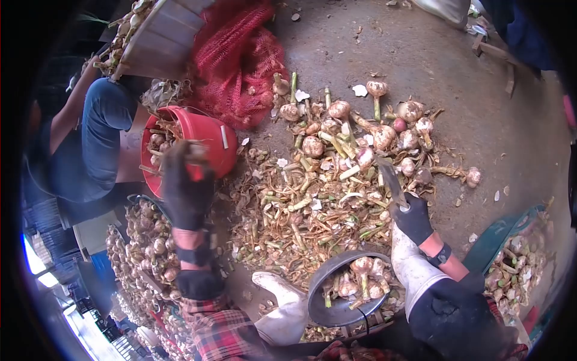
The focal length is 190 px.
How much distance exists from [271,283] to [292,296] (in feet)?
0.275

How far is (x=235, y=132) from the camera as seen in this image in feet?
1.827

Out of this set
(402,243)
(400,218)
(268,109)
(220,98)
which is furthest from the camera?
(268,109)

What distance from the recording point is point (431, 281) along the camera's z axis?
218 millimetres

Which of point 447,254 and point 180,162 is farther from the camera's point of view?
point 447,254

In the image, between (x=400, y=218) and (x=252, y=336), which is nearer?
(x=252, y=336)

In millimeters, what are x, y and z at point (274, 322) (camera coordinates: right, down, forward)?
(-75, 379, 406)

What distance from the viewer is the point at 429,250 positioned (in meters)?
0.285

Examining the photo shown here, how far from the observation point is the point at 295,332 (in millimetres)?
417

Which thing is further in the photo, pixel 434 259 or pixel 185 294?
pixel 434 259

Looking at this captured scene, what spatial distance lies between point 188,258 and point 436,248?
0.444m

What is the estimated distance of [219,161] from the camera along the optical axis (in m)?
0.469

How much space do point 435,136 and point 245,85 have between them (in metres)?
0.583

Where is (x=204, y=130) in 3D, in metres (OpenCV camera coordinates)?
(-0.243, -0.141, 0.405)

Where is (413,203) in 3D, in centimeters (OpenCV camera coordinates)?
(22.6, 3.5, 32.4)

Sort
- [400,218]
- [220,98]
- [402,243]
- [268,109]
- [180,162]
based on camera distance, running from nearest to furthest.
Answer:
1. [180,162]
2. [400,218]
3. [402,243]
4. [220,98]
5. [268,109]

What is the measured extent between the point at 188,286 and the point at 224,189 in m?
0.420

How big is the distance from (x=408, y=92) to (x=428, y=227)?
0.361m

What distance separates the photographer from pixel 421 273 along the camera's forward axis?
0.848 ft

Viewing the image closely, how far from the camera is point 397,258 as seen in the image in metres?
0.396

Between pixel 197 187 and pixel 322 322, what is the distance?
1.555ft

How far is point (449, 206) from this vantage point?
0.425 m

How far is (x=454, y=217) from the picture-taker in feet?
1.397
